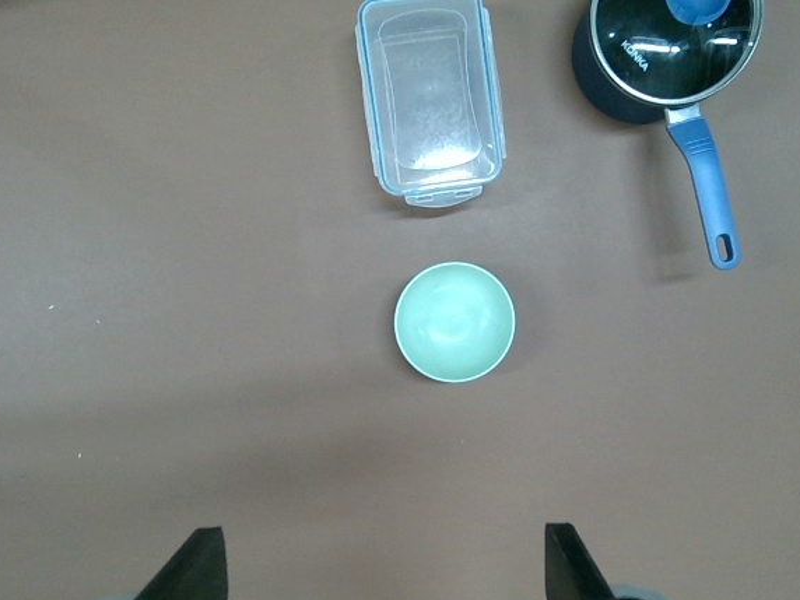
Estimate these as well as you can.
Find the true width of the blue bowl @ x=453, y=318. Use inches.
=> Approx. 5.5 inches.
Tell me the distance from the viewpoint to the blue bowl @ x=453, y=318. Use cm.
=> Approx. 65.0 centimetres.
